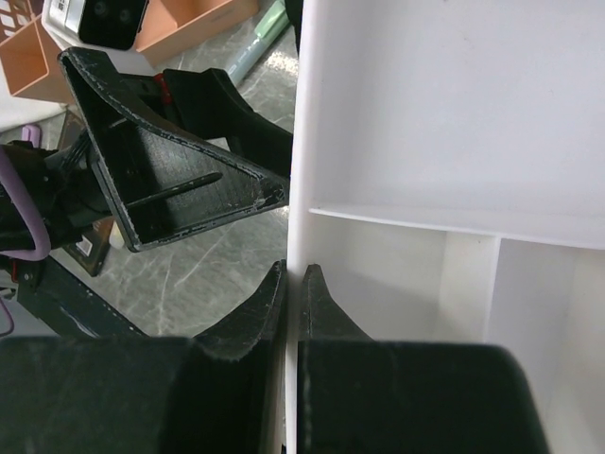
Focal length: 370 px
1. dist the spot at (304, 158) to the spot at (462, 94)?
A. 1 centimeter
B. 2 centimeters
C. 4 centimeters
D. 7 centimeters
D
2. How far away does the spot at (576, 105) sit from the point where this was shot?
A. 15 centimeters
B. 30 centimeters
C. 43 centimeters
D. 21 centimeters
A
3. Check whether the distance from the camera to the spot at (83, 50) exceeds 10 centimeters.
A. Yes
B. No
A
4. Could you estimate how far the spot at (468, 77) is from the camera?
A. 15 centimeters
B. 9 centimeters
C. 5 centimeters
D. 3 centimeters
A
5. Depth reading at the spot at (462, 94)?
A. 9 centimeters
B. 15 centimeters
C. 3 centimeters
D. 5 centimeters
B
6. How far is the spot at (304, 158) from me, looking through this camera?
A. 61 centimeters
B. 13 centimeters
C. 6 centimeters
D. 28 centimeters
B
